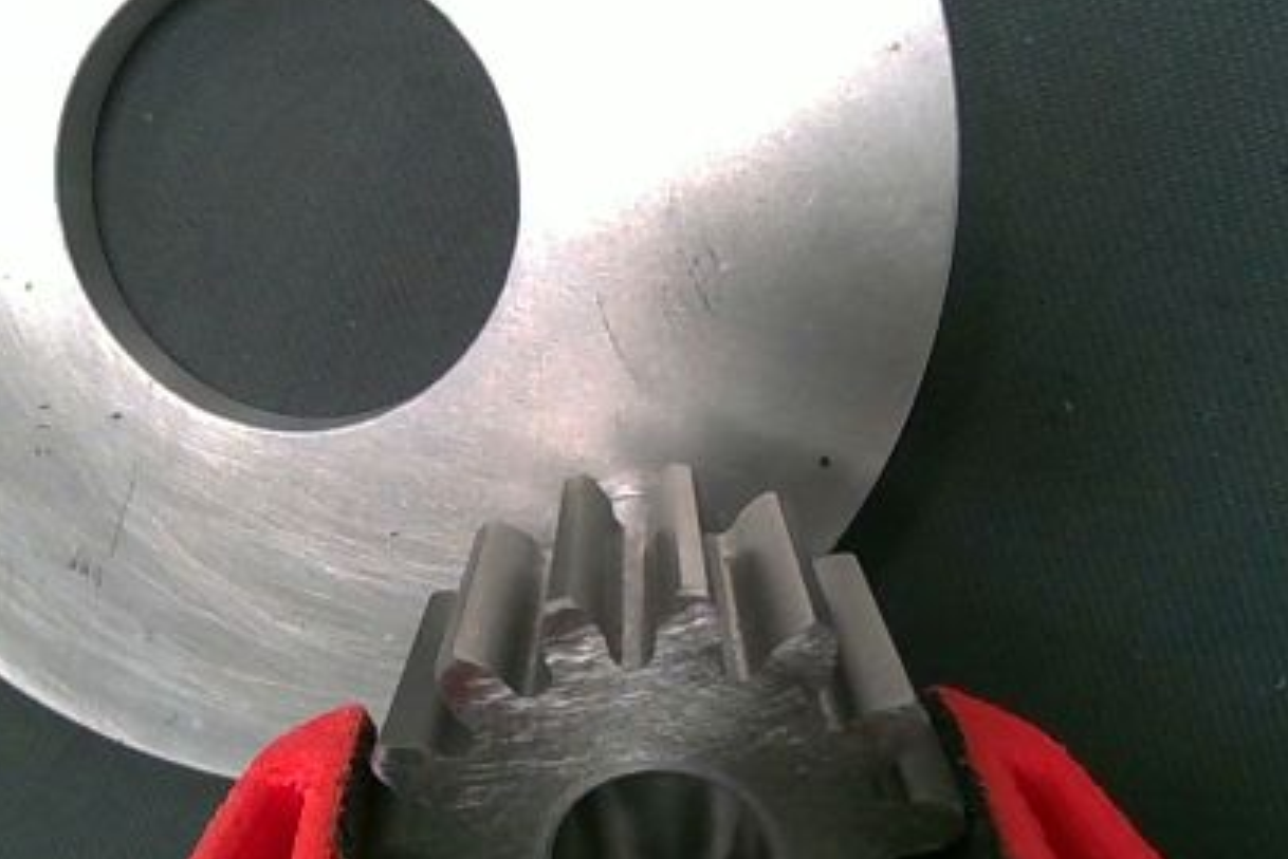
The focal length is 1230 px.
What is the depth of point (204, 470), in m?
0.14
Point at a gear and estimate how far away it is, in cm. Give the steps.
Location: (664, 765)
Edges: (394, 701), (908, 855)
Apparent size = √((908 − 394)² + (855 − 701)²) = 537 px
True size ≈ 3.7 cm
Distance = focal length × true size / apparent size = 1230 × 3.7 / 537 = 8.5 cm
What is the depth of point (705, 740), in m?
0.08
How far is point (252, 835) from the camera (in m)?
0.08
